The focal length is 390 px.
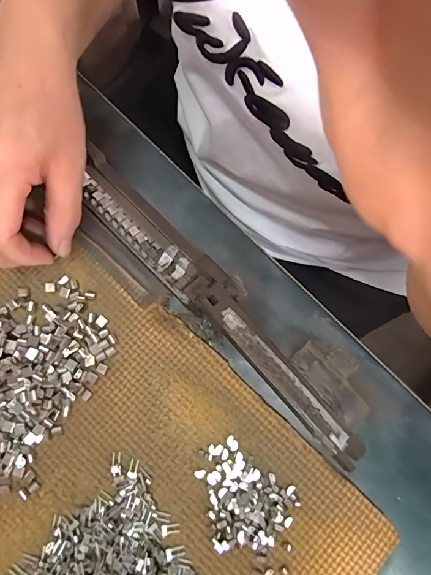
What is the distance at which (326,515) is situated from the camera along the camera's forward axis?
0.250 metres

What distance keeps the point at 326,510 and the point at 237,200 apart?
26.6 centimetres

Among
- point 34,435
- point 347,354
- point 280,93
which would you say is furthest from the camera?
point 347,354

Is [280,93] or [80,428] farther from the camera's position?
[80,428]

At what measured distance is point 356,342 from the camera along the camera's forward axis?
28.0 centimetres

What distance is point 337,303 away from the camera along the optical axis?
442 mm

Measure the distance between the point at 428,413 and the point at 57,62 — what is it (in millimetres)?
325

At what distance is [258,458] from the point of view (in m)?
0.254

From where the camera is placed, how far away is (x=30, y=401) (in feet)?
0.828

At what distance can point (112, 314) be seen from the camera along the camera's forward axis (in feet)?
0.884

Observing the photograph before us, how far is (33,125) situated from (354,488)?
0.955 feet

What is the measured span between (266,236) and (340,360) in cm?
15.1

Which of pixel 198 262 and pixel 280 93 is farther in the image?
pixel 198 262

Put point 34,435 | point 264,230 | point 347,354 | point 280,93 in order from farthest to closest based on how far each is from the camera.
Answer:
1. point 264,230
2. point 347,354
3. point 34,435
4. point 280,93

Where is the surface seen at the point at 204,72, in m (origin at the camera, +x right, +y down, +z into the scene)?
(-0.007, -0.148, 0.271)

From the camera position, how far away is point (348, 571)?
0.244 metres

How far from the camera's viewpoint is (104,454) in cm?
25.6

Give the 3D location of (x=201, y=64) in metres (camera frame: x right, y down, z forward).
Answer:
(-0.009, -0.149, 0.264)

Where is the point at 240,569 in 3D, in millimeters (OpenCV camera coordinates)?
(16, 175, 245)

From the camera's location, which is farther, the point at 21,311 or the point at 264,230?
the point at 264,230

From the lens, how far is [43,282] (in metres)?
0.276

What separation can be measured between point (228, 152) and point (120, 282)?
138 millimetres

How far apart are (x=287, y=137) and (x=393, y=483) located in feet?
0.766
